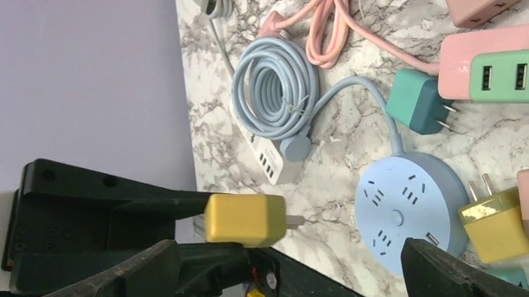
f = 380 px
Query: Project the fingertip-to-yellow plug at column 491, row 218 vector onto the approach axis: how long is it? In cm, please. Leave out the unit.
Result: 7.3
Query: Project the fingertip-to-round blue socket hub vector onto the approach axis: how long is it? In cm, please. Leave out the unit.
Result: 12.1
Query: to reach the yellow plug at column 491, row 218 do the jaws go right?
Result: yes
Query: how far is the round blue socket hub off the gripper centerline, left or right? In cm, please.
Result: right: 9.2
